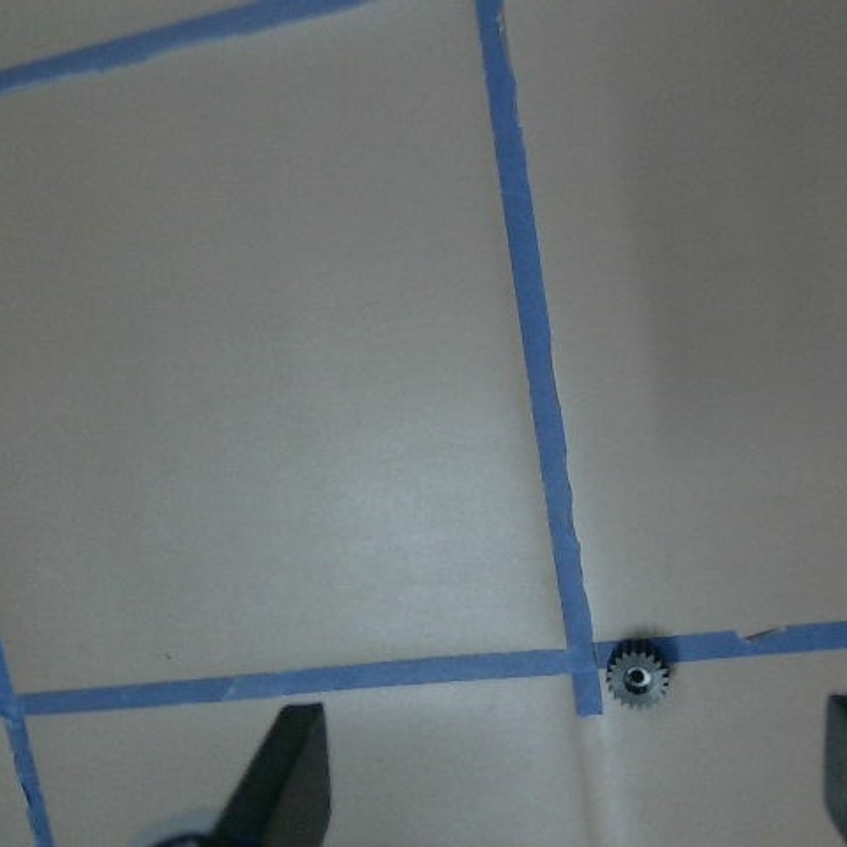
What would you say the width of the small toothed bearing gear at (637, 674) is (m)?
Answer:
Best guess: 0.022 metres.
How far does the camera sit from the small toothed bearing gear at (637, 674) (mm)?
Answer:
290 millimetres, roughly.
